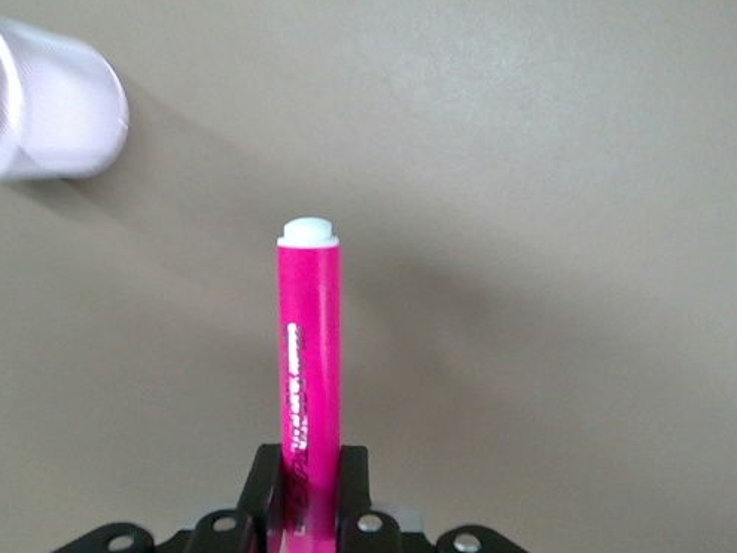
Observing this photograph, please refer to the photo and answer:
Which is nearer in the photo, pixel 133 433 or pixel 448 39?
pixel 448 39

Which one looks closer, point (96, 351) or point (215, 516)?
point (215, 516)

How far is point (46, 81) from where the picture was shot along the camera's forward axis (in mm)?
276

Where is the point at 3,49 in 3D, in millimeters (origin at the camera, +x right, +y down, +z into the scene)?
(-166, -103, 251)

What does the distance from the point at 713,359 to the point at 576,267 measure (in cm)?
9.2

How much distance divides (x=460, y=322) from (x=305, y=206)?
0.375 feet

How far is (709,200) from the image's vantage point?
1.020 feet

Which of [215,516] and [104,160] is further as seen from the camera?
[104,160]

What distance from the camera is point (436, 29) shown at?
0.31 metres

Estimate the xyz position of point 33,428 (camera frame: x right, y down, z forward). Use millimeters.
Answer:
(-238, 108, 401)

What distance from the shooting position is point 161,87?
1.103 feet

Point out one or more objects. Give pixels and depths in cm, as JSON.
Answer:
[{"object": "pink marker", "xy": [308, 374], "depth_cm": 14.1}]

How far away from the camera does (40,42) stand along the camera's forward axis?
0.931 ft

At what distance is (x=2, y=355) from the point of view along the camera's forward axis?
0.39m

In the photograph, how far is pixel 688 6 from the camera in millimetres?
291

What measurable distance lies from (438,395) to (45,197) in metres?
0.28

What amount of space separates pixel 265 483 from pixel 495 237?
226mm

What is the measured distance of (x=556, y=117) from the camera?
311 millimetres
